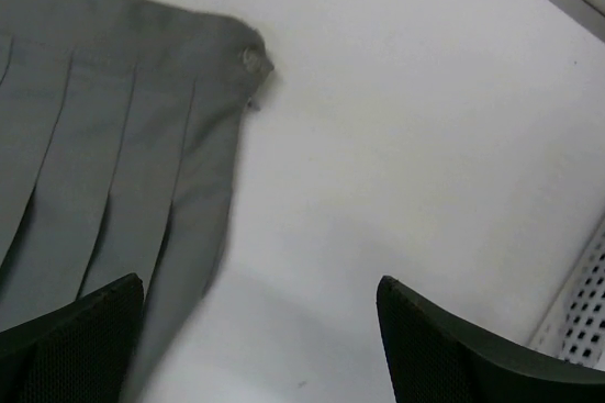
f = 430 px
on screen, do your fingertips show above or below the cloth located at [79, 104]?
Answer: The fingertips appear below the cloth located at [79, 104] in the camera image.
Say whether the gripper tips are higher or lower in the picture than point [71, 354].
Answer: In the picture, the gripper tips appear higher than point [71, 354].
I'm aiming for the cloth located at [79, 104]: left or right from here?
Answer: To grasp the cloth located at [79, 104], the jaws have to slide left.
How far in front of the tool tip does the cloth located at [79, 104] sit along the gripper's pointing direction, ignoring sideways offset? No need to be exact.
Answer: The axial distance from the jaws to the cloth located at [79, 104] is 0.17 m.
